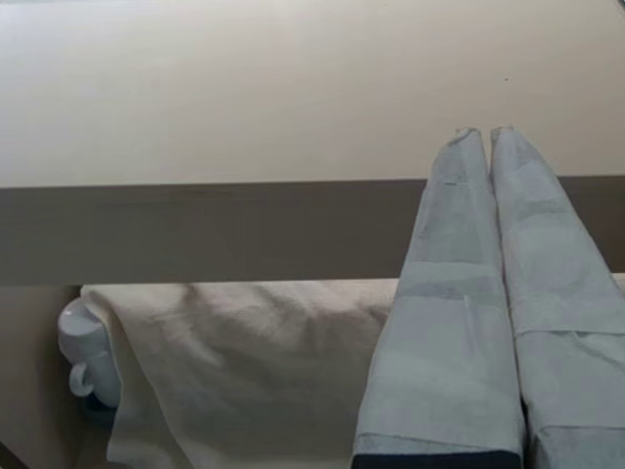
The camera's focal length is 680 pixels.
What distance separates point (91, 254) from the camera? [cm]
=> About 48 cm.
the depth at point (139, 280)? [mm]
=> About 492 mm.
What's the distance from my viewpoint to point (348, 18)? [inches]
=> About 20 in.
